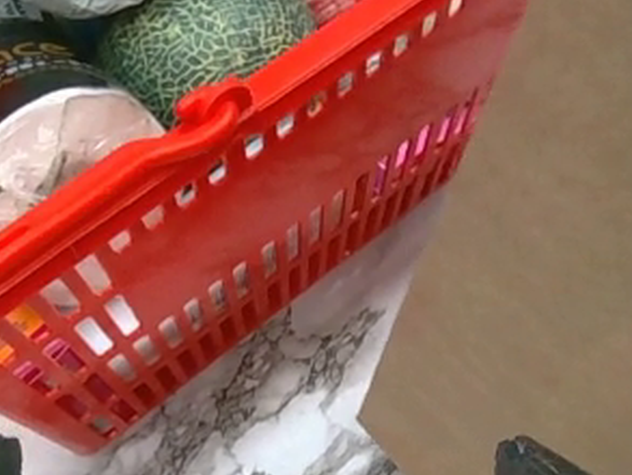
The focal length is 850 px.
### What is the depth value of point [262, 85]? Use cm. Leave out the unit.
30.0

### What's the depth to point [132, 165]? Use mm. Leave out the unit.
275

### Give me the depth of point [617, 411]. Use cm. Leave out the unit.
23.8

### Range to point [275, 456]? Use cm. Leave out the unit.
46.9

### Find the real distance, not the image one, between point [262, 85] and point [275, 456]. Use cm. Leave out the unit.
24.4

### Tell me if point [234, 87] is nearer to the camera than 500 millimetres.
yes

